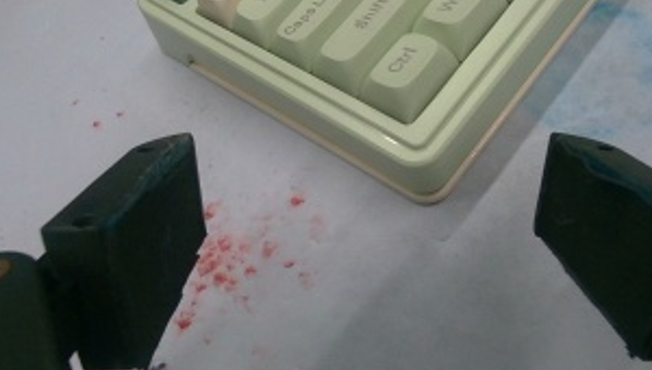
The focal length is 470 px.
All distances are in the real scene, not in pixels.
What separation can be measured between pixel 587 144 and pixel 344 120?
62 millimetres

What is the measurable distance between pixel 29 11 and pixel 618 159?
313 millimetres

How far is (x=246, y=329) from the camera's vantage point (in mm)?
136

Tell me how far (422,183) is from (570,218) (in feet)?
0.138

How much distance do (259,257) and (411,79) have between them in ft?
0.228

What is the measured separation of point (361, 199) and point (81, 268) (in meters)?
0.085

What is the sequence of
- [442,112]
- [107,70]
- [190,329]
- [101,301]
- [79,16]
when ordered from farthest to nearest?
[79,16] → [107,70] → [190,329] → [442,112] → [101,301]

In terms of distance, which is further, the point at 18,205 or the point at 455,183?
the point at 18,205

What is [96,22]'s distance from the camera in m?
0.247

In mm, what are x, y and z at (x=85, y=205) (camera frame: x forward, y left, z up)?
(78, 39, -3)

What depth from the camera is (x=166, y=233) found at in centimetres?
9.0

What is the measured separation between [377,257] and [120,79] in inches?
5.97

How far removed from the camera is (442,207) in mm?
131

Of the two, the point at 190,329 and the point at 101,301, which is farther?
the point at 190,329

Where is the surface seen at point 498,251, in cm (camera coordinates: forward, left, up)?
(12.0, -4.5, -1.7)

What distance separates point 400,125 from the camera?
0.403 feet

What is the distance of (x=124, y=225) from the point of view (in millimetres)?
76

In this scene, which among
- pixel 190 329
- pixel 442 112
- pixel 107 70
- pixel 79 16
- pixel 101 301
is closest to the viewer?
pixel 101 301

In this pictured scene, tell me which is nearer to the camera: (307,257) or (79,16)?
(307,257)

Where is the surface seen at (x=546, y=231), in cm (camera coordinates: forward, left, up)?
(9.8, -4.7, -1.0)

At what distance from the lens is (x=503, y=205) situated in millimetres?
125

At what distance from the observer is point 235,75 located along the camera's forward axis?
164 millimetres

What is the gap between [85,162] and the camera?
19.7 centimetres
